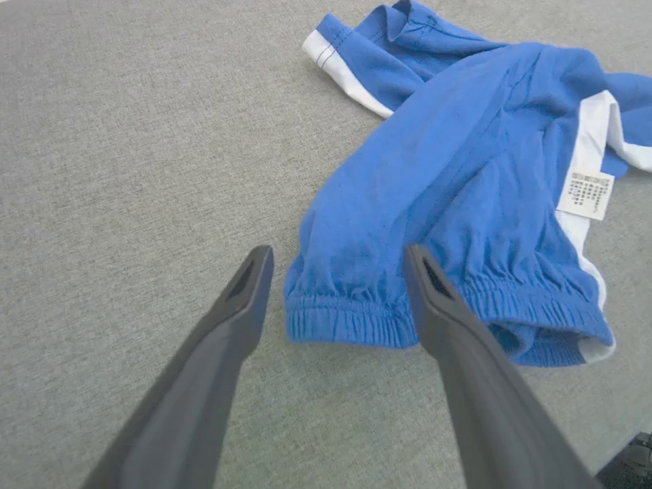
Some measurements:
The garment at [508, 113] won't move. To reach it, does the small white tag go up or down in the image? up
Is the small white tag too wide to fit in a gripper that opens to 5.3 centimetres? True or false? False
Which way sideways should the small white tag move so that it sits halfway across the photo horizontally? left
